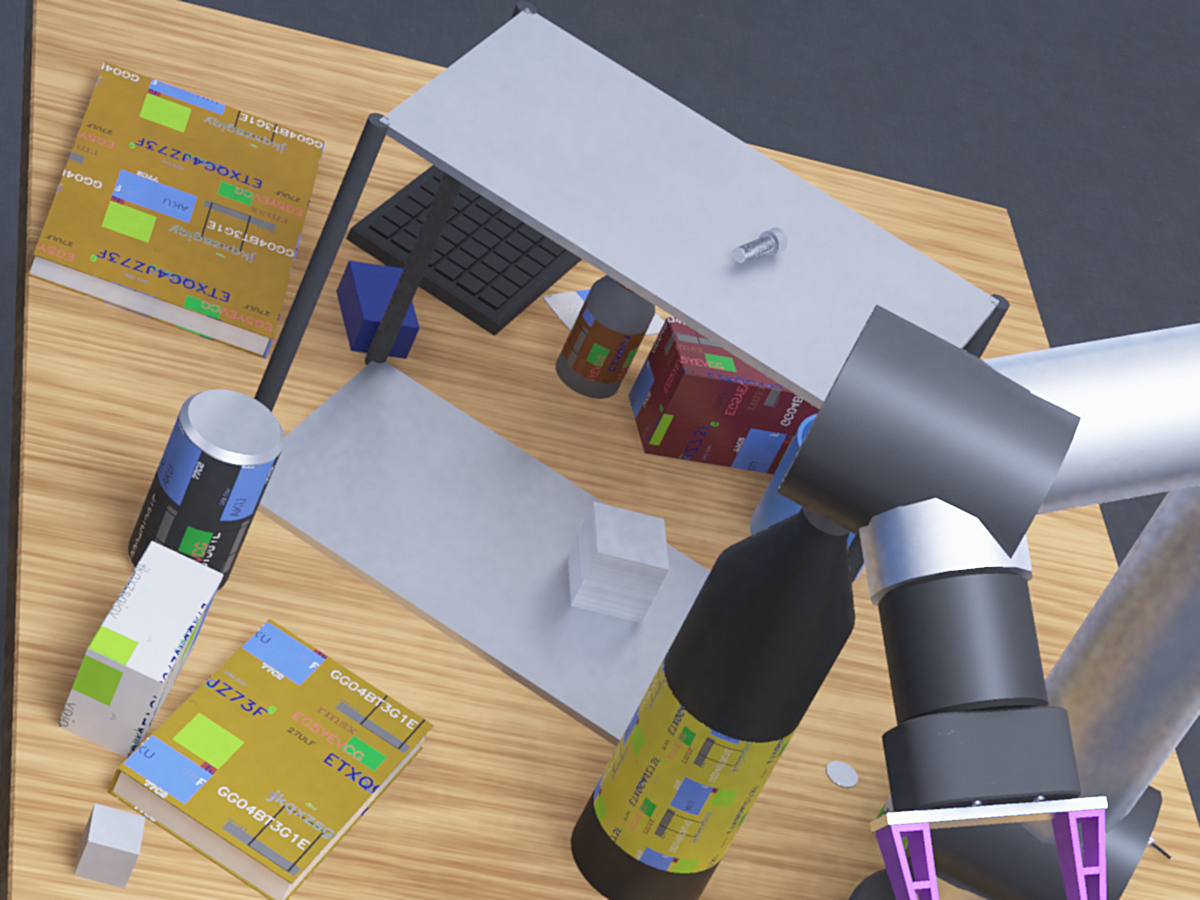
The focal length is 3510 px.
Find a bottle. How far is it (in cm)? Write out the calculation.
Position in the image: (719, 712)
Edges: (655, 676), (786, 746)
Size in pixels = √((786 - 655)² + (746 - 676)²) = 149 px
Actual size ≈ 8.7 cm
Depth = focal length · actual size / size in pixels = 3510 · 8.7 / 149 = 204.9 cm
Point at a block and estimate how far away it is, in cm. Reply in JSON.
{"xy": [370, 305], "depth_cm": 241.8}
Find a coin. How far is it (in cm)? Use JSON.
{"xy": [841, 774], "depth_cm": 227.5}
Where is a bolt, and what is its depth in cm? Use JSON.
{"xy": [762, 245], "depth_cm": 211.2}
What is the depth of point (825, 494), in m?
1.72
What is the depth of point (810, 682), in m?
2.01
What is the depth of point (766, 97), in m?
4.29
